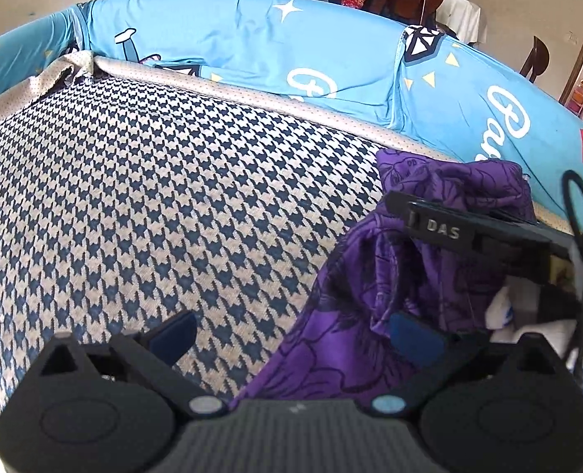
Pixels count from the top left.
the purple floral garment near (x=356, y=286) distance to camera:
0.25 m
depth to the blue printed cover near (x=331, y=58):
0.39 m
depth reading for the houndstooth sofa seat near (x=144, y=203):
0.28 m
